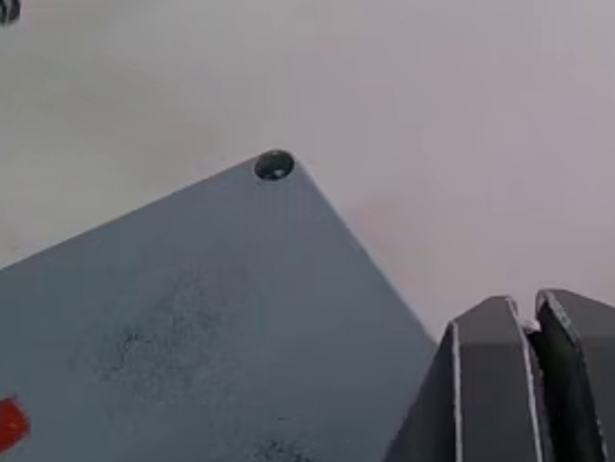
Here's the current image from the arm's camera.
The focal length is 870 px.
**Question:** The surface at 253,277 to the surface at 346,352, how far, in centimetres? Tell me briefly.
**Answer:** The Euclidean distance from the surface at 253,277 to the surface at 346,352 measures 2.3 centimetres.

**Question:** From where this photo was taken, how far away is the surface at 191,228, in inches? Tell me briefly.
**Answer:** The depth of the surface at 191,228 is 6.4 inches.

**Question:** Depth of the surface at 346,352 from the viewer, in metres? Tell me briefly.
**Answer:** The camera sees the surface at 346,352 at a depth of 0.140 metres.

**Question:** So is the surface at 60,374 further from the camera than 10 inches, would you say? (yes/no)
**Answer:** no

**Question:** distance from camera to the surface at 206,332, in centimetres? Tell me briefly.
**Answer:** The z-distance from the camera to the surface at 206,332 is 14.7 centimetres.

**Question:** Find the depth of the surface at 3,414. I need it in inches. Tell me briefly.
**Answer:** From where the picture was taken, the surface at 3,414 is about 5.6 inches away.

